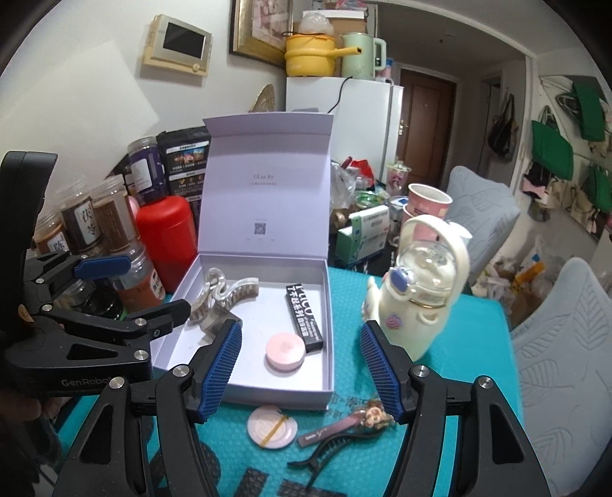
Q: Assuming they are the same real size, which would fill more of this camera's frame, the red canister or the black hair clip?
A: the black hair clip
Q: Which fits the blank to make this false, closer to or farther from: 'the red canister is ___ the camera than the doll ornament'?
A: closer to
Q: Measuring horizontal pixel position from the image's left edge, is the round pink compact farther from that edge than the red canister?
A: yes
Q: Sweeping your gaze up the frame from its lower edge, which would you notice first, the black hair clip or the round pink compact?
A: the black hair clip
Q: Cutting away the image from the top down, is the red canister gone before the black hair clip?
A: yes
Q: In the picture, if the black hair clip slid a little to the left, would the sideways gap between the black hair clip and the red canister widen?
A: no
